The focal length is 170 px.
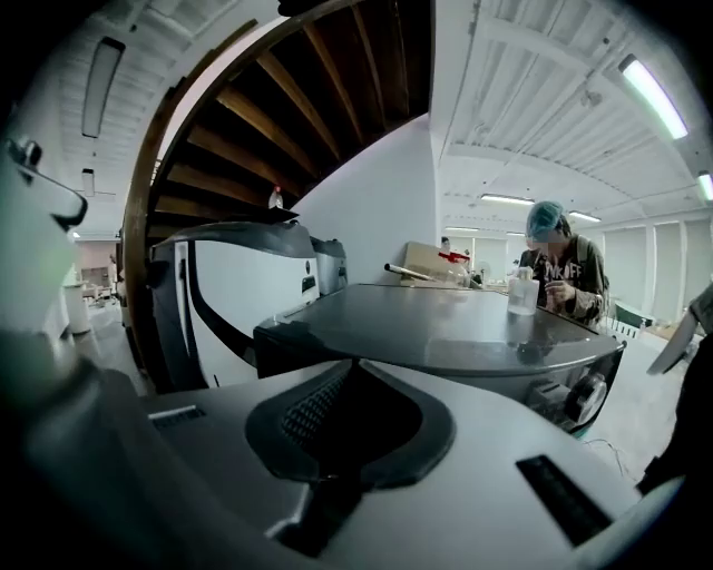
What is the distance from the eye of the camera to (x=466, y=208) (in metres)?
3.605

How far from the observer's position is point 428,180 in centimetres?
140.4

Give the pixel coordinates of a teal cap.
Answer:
[544,219]

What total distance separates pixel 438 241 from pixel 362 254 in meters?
0.758

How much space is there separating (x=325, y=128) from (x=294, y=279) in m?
1.338

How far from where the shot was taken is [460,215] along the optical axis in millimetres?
4023

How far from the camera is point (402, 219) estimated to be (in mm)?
1499

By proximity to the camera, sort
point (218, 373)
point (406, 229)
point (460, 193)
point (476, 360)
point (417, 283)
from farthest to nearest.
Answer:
point (460, 193), point (406, 229), point (417, 283), point (218, 373), point (476, 360)

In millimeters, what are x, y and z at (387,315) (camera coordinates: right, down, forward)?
(47, 56, 259)

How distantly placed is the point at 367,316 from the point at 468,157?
274.4 cm

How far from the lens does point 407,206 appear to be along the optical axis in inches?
58.02

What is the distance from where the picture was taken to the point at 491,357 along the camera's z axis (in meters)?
0.139

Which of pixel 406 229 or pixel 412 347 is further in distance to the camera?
pixel 406 229

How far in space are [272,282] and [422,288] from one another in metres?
0.511

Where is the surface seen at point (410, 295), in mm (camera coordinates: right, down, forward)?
(150, 43, 458)

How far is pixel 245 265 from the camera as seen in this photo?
0.399 m

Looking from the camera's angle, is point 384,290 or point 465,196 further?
point 465,196

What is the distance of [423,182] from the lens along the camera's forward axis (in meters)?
1.411
